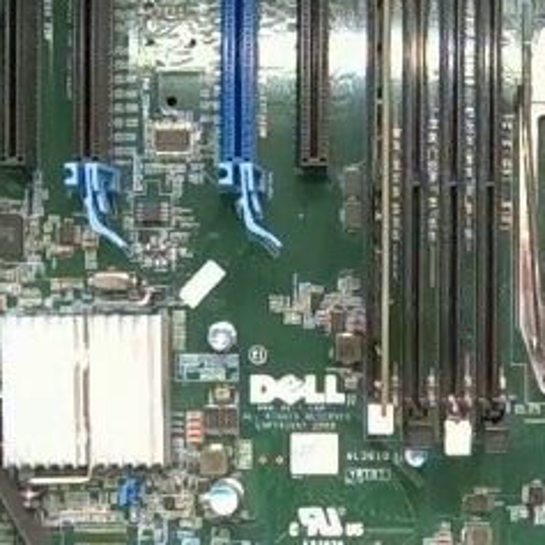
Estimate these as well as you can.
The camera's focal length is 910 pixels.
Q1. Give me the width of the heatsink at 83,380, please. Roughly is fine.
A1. Around 4 cm.

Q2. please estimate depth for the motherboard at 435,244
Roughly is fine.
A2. Around 25 cm.

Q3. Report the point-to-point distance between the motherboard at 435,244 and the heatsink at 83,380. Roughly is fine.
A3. Around 10 cm.

